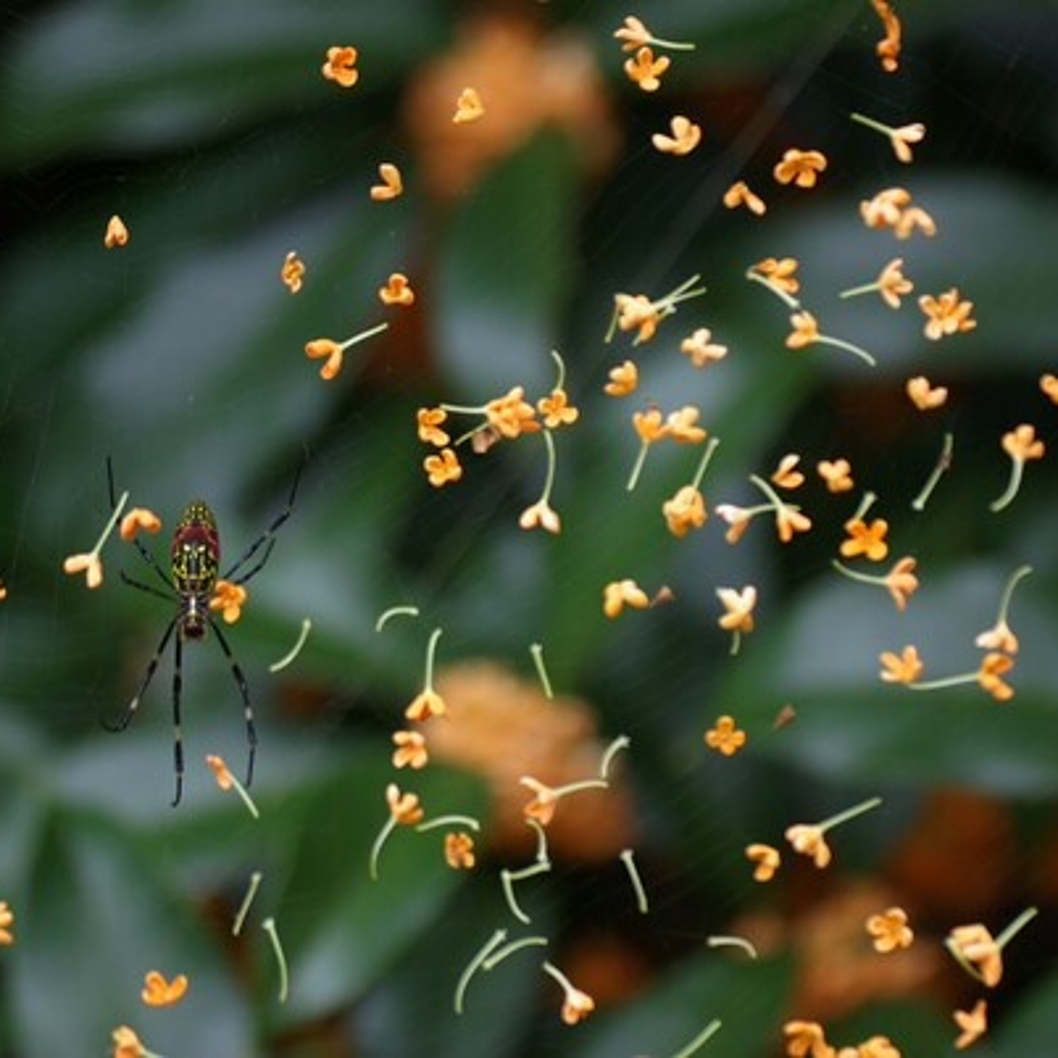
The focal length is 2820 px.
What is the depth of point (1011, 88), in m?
0.51
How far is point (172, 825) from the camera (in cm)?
50.8
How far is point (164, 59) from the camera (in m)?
0.51
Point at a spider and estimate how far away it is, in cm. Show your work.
Location: (196, 606)
Opposite edges: (175, 804), (211, 509)
Span in the image = sqrt((211 - 175)^2 + (804 - 509)^2) = 297 px
True span: about 5.3 cm
Distance = focal length * true span / span in the image = 2820 * 5.3 / 297 = 50.3 cm
